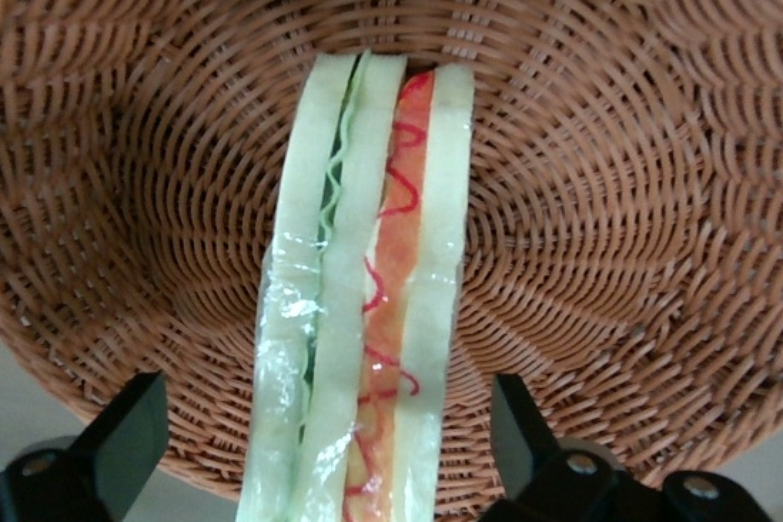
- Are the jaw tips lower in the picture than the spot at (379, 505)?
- No
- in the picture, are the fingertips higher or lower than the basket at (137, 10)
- Lower
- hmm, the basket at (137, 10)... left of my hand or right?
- Left
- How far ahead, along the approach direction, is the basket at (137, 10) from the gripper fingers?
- 1.6 centimeters
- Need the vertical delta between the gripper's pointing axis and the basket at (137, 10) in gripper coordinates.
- Up by 10.8 centimeters
